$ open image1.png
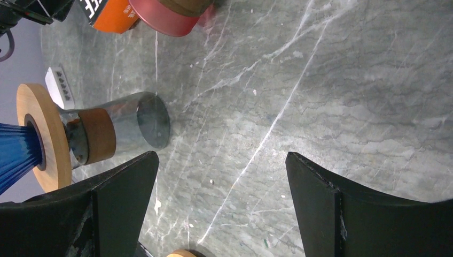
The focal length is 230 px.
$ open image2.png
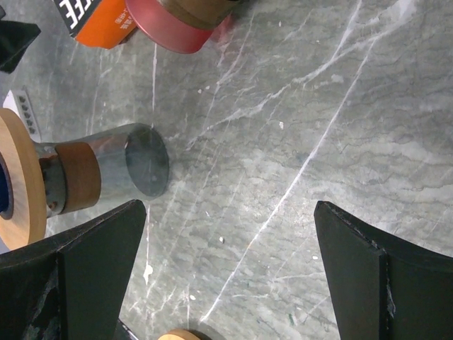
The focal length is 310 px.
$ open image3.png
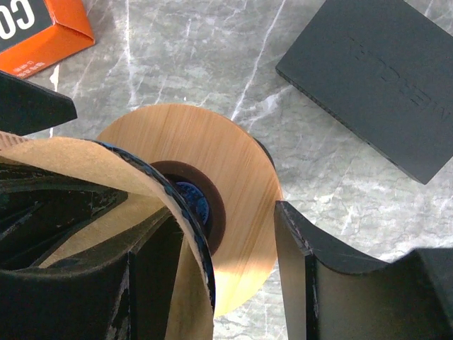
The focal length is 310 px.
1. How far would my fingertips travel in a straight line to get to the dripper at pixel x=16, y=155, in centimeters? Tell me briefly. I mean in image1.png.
21 centimeters.
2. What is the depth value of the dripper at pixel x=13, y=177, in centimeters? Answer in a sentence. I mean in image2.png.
The camera is 22 centimeters from the dripper at pixel x=13, y=177.
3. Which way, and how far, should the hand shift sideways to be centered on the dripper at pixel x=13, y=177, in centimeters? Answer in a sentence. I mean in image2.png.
That's 16 centimeters to the left.
